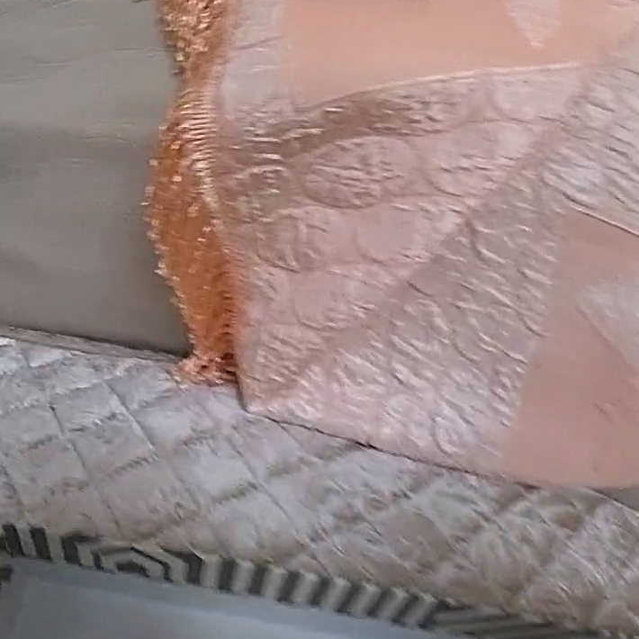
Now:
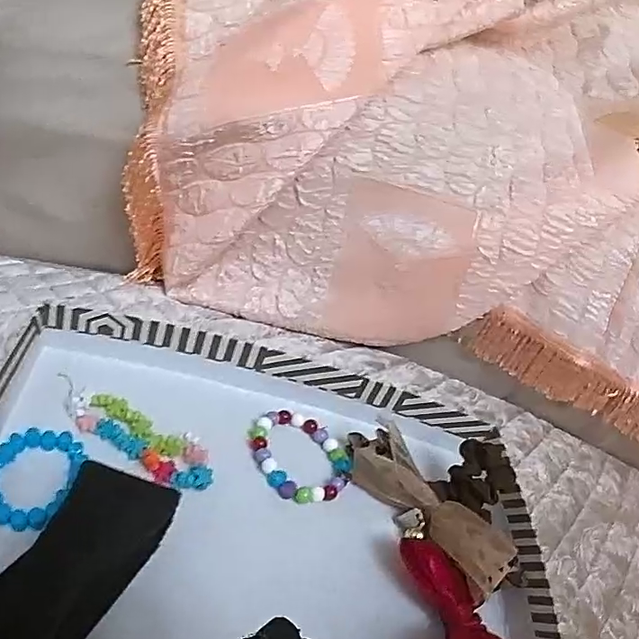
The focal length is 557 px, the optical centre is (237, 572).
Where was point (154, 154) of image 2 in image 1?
[202, 161]
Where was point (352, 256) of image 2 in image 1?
[562, 354]
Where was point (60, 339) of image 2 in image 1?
[53, 573]
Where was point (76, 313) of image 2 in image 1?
[72, 543]
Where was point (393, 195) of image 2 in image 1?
[636, 253]
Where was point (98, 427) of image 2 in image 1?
out of view
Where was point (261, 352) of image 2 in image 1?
[434, 608]
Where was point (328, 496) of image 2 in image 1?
out of view
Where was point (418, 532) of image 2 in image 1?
out of view
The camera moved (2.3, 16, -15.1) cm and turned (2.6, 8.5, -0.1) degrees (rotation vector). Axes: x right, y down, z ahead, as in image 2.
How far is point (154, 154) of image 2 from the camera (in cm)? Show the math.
Match in image 1: (202, 161)
Lens distortion: too large to triangulate
Depth by eye ≈ 31.3 cm
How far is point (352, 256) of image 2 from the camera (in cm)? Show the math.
Match in image 1: (562, 354)
Lens distortion: too large to triangulate
Depth by eye ≈ 37.7 cm
